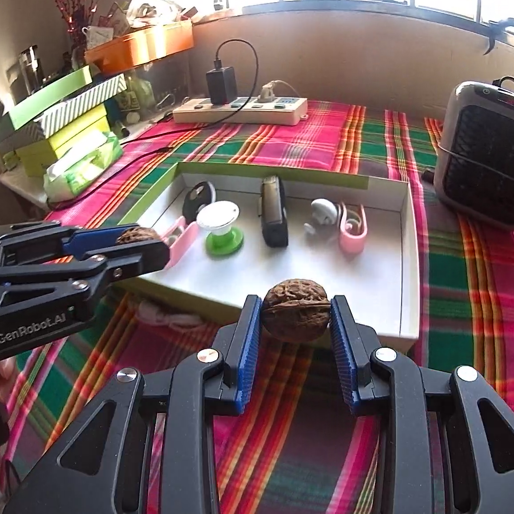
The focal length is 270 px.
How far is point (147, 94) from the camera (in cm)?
48.9
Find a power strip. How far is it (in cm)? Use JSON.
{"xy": [286, 109], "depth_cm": 39.6}
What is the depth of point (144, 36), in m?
0.380
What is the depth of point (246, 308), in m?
0.106
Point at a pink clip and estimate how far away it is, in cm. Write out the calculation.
Location: (352, 226)
Endpoints: (339, 228), (367, 229)
Span in the image = sqrt((367 - 339)**2 + (229 - 228)**2) = 28 px
Real span ~ 2.2 cm
Distance = focal length * real span / span in the image = 270 * 2.2 / 28 = 21.2 cm
